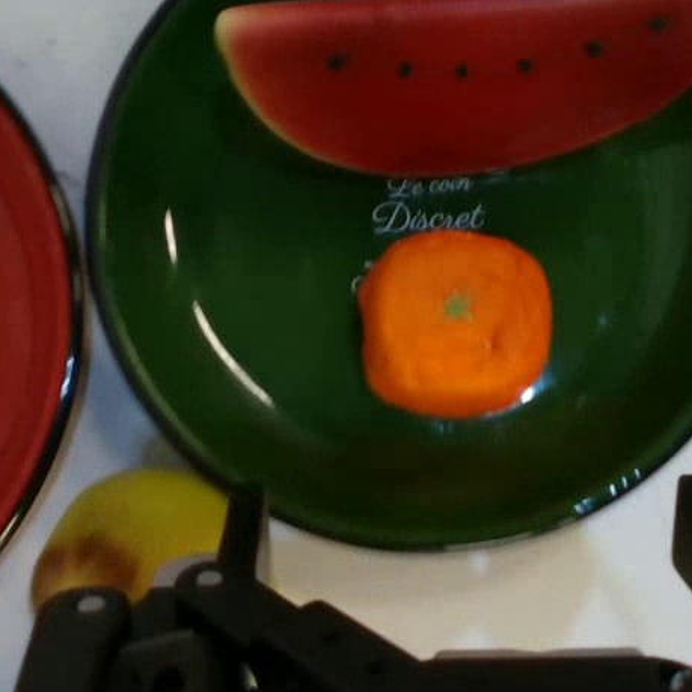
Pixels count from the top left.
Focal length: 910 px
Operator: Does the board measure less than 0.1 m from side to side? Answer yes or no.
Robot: not visible
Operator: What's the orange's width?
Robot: about 0.058 m
